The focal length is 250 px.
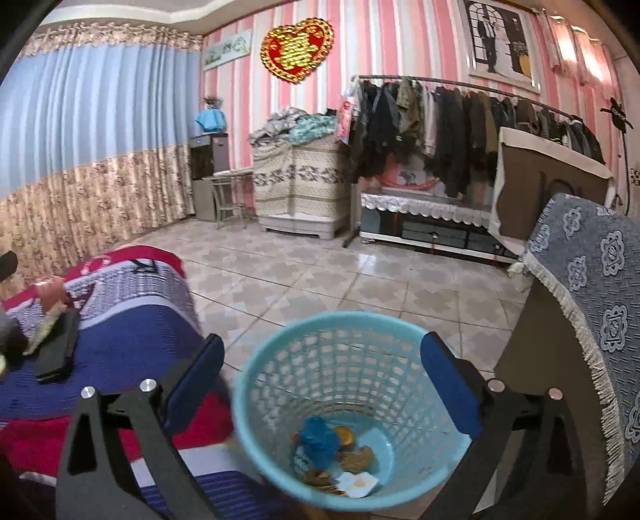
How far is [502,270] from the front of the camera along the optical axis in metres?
1.507

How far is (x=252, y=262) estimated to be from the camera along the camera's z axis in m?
1.644

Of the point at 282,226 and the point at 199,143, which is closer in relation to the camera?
the point at 282,226

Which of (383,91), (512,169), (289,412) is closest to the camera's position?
(289,412)

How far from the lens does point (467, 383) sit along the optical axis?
0.218ft

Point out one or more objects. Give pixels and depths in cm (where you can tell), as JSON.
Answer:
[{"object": "white wrapper", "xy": [358, 485]}, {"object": "cloth-draped cabinet", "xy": [592, 304]}, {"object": "basket", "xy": [280, 356], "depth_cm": 28.7}, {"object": "blue wad", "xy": [318, 440], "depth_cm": 29.3}, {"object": "orange peel", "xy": [345, 435], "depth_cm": 34.0}, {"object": "bed", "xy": [132, 340], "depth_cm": 24.5}]

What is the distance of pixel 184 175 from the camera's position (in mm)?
2518

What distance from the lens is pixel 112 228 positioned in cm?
186.3

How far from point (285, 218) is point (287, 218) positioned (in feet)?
0.071

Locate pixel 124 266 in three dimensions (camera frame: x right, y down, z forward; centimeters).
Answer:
(-42.4, 0.8, 40.6)

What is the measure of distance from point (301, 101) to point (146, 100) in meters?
1.746

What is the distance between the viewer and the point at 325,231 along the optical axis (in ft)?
6.510

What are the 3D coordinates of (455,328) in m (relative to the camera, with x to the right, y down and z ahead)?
(0.626, 0.306, 1.001)

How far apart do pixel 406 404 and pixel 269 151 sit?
1985 mm

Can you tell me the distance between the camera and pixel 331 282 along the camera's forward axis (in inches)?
55.42

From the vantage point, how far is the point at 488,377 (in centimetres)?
71.3

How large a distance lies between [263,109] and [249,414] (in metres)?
2.725

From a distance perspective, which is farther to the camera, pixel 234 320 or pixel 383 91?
pixel 383 91
